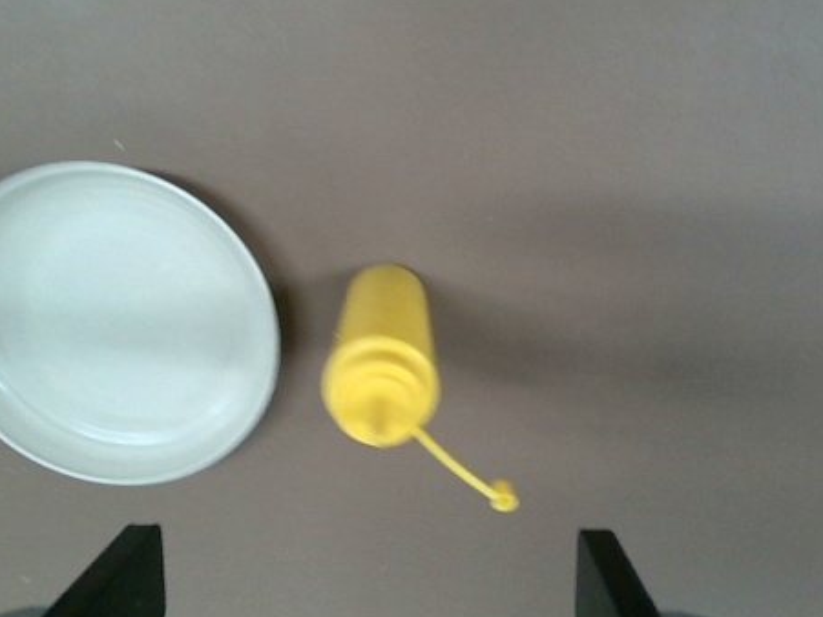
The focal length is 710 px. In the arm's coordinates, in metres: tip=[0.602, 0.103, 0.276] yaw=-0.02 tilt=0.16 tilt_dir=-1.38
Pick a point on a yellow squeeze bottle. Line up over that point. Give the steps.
Yellow squeeze bottle: at (378, 353)
Where the gripper would land: (384, 334)
Offset right in the image ≈ -0.002 m
Offset up in the image ≈ -0.005 m
Image right, in the arm's axes = (cos(yaw), sin(yaw)) = (cos(-0.02), sin(-0.02)) = (1.000, -0.020)
Image up, in the arm's axes = (-sin(yaw), cos(yaw)) = (0.020, 1.000)
Move = offset right · image right + offset up · image up = -0.002 · (1.000, -0.020) + (-0.005) · (0.020, 1.000) = (-0.002, -0.005) m
Target = tip + move = (0.602, 0.103) + (-0.002, -0.005) = (0.600, 0.098) m
Length of the move = √((-0.002)² + (-0.005)²) = 0.005 m
Lined up before moving (within 0.02 m)? 0.005 < 0.02, so yes
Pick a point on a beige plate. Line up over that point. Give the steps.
Beige plate: at (104, 318)
Where the gripper would land: (384, 334)
Offset right in the image ≈ -0.171 m
Offset up in the image ≈ -0.029 m (as if seen from straight overhead; perspective puts the point's pixel above the landing spot)
Image right, in the arm's axes = (cos(yaw), sin(yaw)) = (cos(-0.02), sin(-0.02)) = (1.000, -0.020)
Image up, in the arm's axes = (-sin(yaw), cos(yaw)) = (0.020, 1.000)
Move = offset right · image right + offset up · image up = -0.171 · (1.000, -0.020) + (-0.029) · (0.020, 1.000) = (-0.172, -0.026) m
Target = tip + move = (0.602, 0.103) + (-0.172, -0.026) = (0.430, 0.077) m
Length of the move = √((-0.172)² + (-0.026)²) = 0.174 m
Lined up before moving (within 0.02 m)? 0.174 ≥ 0.02, so no
